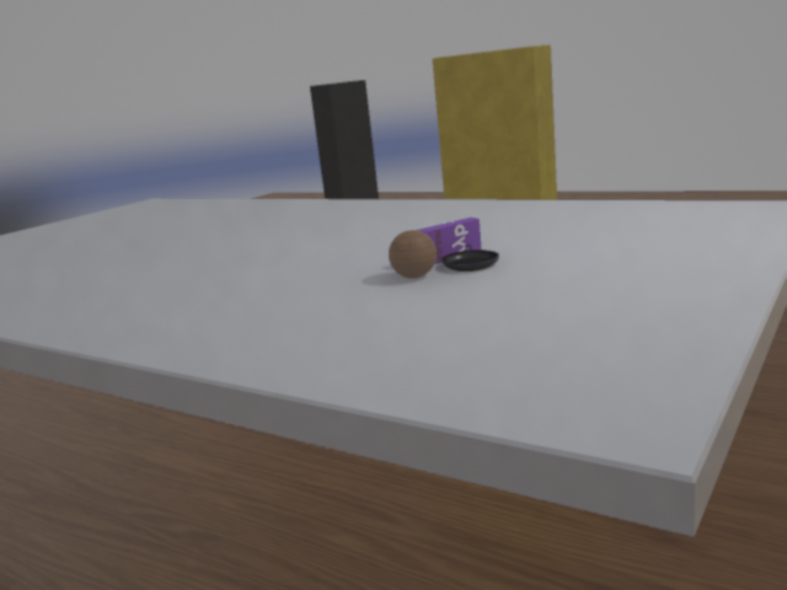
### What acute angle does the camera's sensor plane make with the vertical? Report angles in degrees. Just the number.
17

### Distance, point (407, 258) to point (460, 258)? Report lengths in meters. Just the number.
0.081

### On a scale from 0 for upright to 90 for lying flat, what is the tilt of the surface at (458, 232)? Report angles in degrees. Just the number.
0

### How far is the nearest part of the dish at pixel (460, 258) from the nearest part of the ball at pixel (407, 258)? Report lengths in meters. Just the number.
0.011

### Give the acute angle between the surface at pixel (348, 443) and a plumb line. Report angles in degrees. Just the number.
0

